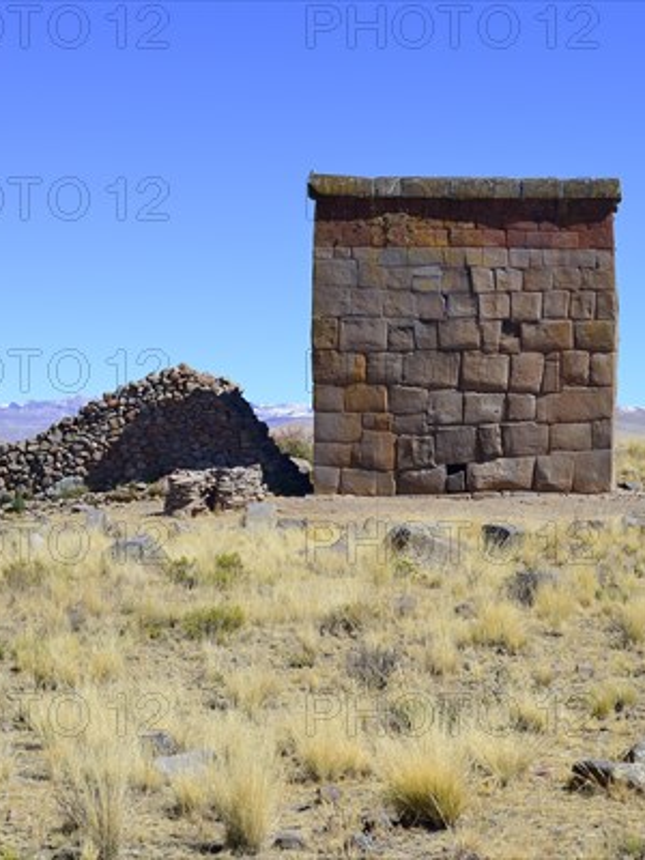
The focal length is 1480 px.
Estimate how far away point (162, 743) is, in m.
8.078
